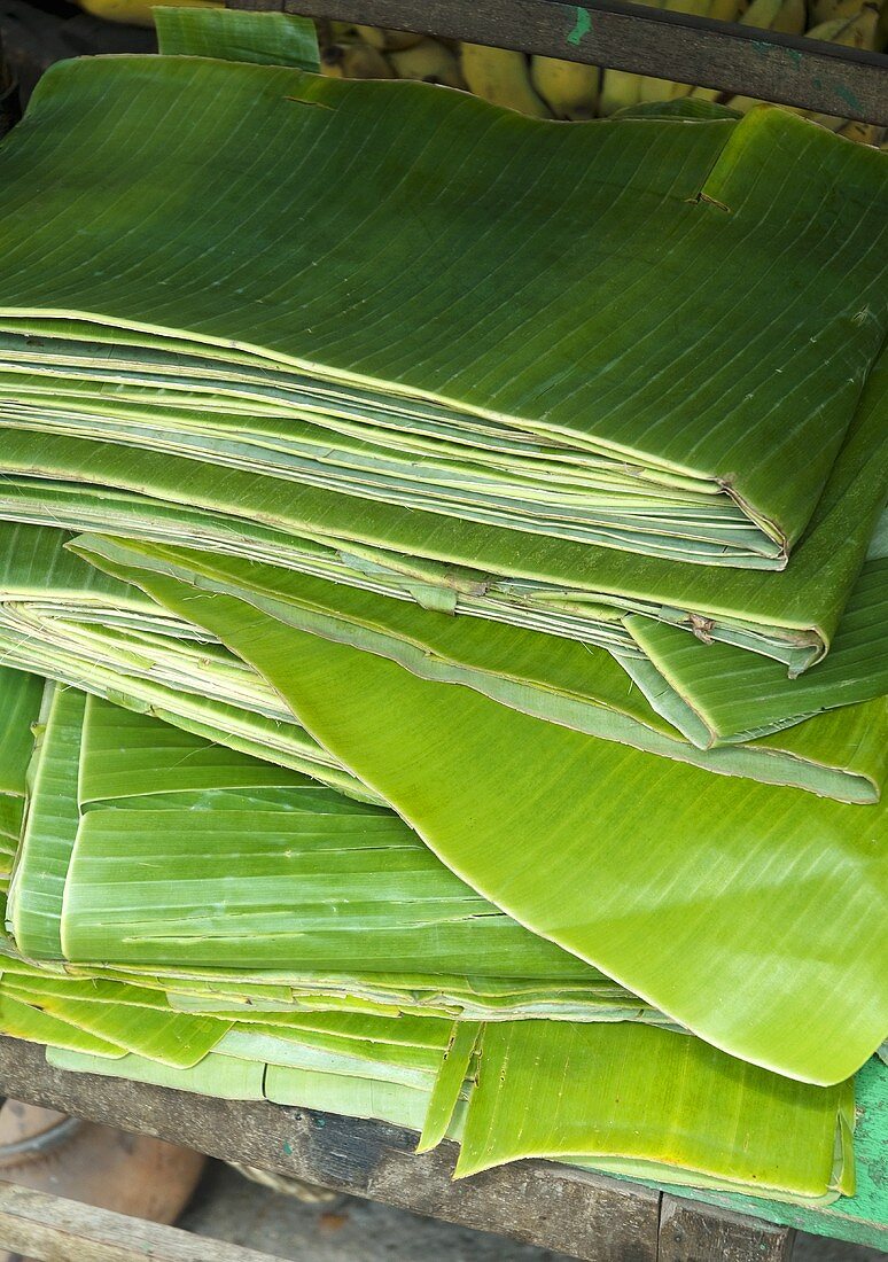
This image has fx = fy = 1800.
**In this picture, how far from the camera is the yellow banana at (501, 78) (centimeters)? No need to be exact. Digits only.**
142

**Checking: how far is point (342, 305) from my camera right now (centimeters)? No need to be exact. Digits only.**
93

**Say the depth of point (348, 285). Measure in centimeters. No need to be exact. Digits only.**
95

